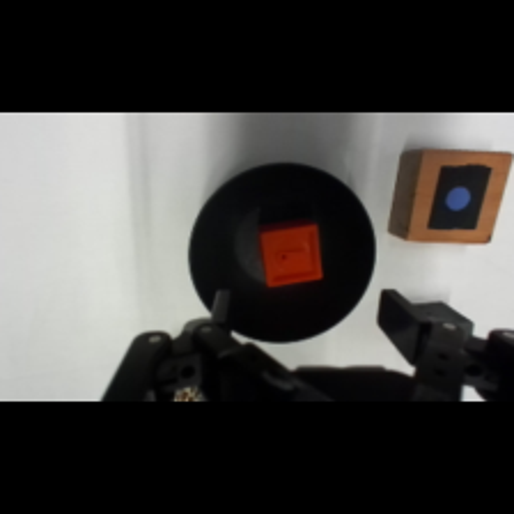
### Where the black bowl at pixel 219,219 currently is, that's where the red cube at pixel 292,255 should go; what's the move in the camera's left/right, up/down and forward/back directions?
left: 73 mm / up: 37 mm / forward: 7 mm

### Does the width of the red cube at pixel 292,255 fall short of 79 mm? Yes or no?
yes

